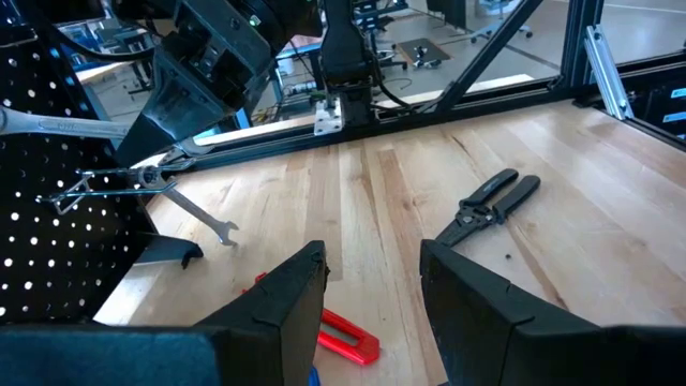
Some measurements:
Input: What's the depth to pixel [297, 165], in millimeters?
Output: 572
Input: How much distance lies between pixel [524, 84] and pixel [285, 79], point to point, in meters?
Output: 3.03
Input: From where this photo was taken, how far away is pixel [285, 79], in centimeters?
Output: 337
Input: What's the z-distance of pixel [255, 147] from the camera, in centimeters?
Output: 63
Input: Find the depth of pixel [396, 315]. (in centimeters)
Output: 29
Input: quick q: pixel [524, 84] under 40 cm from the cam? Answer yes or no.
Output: no
